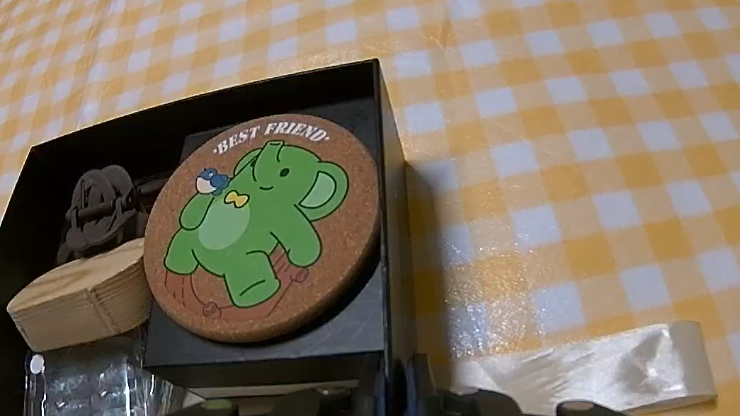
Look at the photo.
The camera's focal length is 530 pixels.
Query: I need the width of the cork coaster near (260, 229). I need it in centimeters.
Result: 9.6 cm
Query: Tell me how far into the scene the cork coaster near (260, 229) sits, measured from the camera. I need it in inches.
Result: 7.3 in
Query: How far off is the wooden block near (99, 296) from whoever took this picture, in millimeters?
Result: 183 mm
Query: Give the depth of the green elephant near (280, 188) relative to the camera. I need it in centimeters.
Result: 19.3 cm
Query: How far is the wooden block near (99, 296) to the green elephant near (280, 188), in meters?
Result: 0.086 m
